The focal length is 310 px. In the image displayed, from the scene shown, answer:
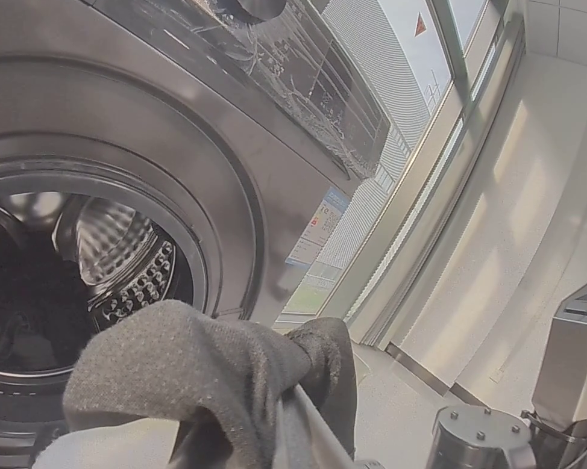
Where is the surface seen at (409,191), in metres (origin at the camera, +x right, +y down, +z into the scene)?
(0.783, -0.281, 2.054)

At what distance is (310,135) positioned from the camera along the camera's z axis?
0.997ft

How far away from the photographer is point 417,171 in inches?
80.80

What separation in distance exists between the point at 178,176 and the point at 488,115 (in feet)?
8.585

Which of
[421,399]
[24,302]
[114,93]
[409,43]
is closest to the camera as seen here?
[114,93]

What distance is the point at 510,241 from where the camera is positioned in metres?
2.123

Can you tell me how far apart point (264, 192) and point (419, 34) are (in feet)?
5.617

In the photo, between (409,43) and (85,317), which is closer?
(85,317)

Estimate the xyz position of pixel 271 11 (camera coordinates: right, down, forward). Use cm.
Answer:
(-1.2, -16.3, 19.5)

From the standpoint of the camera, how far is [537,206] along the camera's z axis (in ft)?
6.680

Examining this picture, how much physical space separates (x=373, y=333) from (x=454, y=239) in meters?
0.942

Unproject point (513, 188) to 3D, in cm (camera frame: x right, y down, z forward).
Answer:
(169.2, -32.1, 213.7)

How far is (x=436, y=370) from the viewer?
225.7 centimetres

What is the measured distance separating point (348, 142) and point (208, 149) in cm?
17.0

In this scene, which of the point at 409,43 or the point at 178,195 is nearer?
the point at 178,195

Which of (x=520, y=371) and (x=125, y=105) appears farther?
(x=520, y=371)

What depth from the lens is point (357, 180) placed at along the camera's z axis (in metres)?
0.413

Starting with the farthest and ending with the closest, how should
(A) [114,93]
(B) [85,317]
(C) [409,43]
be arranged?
1. (C) [409,43]
2. (B) [85,317]
3. (A) [114,93]

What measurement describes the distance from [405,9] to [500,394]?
9.023ft

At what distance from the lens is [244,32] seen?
19.7 cm

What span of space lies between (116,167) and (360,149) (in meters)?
0.275

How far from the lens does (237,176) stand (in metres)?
0.276

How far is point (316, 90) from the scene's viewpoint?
276 millimetres
